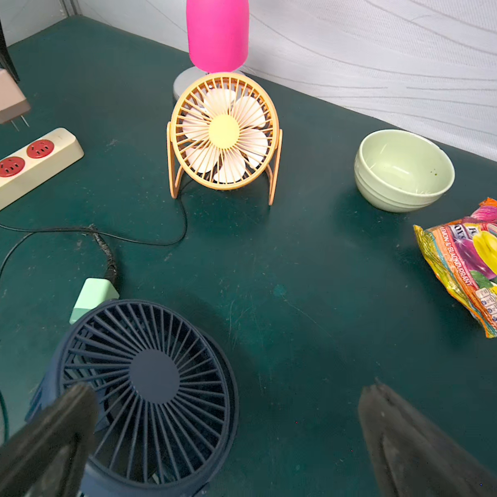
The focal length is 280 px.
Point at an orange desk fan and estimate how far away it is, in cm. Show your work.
Location: (223, 130)
Opposite edges: (167, 132), (281, 141)
Span in the image = sqrt((281 - 167)**2 + (141 - 132)**2) = 114 px
True span ~ 14.1 cm
Depth = focal length * true span / span in the image = 280 * 14.1 / 114 = 34.6 cm
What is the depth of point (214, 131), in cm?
34.8
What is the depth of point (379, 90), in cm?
50.2
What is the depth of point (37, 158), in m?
0.399
